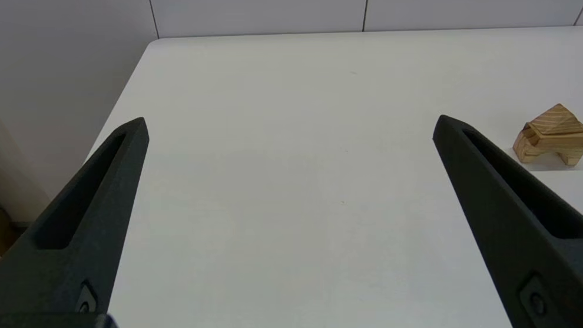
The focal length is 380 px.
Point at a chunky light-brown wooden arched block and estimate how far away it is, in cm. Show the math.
Location: (547, 146)
Edges: (528, 122), (577, 162)
Apparent span = √((577 - 528)² + (162 - 122)²) = 63 px
Actual span ≈ 7.5 cm
Distance from the camera = focal length × actual span / apparent span = 380 × 7.5 / 63 = 45.2 cm
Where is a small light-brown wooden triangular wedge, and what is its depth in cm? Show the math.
Location: (557, 119)
Edges: (530, 121), (575, 165)
Apparent span = √((575 - 530)² + (165 - 121)²) = 63 px
Actual span ≈ 7.5 cm
Distance from the camera = focal length × actual span / apparent span = 380 × 7.5 / 63 = 45.2 cm
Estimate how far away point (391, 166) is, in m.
0.454
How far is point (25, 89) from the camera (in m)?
0.821
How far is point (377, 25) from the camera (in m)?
0.727
